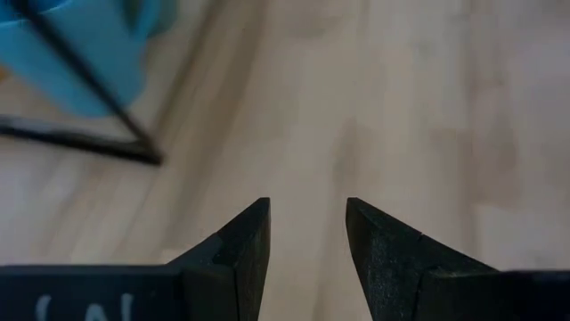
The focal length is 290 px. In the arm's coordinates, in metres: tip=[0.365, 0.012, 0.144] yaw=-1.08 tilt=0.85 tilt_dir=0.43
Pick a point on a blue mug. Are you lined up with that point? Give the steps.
Blue mug: at (87, 22)
Spot straight below the gripper: (288, 273)
Offset right in the picture ~ -0.130 m
Offset up in the picture ~ 0.121 m
Picture right, in the arm's axes = (cos(yaw), sin(yaw)) = (cos(-1.08), sin(-1.08)) = (0.471, -0.882)
Picture up, in the arm's axes = (-sin(yaw), cos(yaw)) = (0.882, 0.471)
Move = offset right * picture right + offset up * picture up = -0.130 * (0.471, -0.882) + 0.121 * (0.882, 0.471) = (0.045, 0.172) m
Target = tip + move = (0.365, 0.012) + (0.045, 0.172) = (0.410, 0.184) m
Distance to move = sqrt(0.045**2 + 0.172**2) = 0.178 m
Lined up (within 0.02 m)? 0.178 >= 0.02, so no
